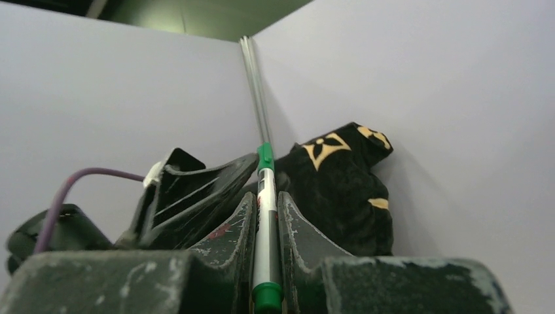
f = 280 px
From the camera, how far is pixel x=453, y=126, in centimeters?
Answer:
It's roughly 65.0 cm from the lens.
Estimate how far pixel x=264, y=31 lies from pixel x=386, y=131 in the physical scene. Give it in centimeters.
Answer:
Estimated: 58.0 cm.
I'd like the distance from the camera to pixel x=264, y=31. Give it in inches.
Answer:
Roughly 40.2 in from the viewpoint.
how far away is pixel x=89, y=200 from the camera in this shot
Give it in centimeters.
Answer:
It's roughly 62.7 cm from the lens.
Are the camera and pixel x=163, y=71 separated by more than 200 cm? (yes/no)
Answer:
No
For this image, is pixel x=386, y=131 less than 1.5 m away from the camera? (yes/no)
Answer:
Yes
